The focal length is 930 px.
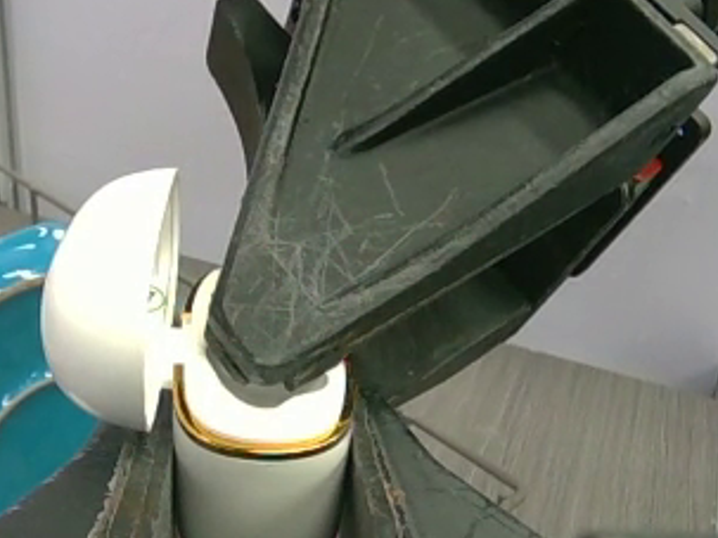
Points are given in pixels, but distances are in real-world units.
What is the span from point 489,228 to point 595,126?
0.03 meters

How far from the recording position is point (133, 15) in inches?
33.12

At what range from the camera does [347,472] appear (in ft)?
0.38

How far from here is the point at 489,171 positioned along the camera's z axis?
13.5cm

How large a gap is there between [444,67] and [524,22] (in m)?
0.01

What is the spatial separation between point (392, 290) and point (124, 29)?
796 millimetres

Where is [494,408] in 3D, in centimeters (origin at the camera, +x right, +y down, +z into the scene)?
(9.9, 10.4, 70.2)

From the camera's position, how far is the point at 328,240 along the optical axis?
0.12 meters

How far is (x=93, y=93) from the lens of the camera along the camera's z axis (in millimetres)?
888

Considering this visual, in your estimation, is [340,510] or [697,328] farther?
[697,328]

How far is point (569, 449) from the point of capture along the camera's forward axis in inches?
26.28

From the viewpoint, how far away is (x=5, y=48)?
2.952 feet

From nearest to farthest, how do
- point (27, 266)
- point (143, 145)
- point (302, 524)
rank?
point (302, 524), point (27, 266), point (143, 145)

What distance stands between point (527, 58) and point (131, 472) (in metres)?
0.09

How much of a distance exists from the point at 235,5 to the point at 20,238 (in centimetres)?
19.7

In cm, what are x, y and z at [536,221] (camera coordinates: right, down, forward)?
(2.5, -0.7, 13.5)

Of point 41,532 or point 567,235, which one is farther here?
point 567,235

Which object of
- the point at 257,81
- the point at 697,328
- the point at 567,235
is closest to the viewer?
the point at 567,235

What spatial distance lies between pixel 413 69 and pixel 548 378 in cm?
63.3

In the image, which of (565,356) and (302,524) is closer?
(302,524)

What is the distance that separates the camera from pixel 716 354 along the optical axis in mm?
789

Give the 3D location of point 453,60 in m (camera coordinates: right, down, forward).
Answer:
(0.014, -0.032, 0.145)

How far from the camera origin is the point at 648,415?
2.351 feet
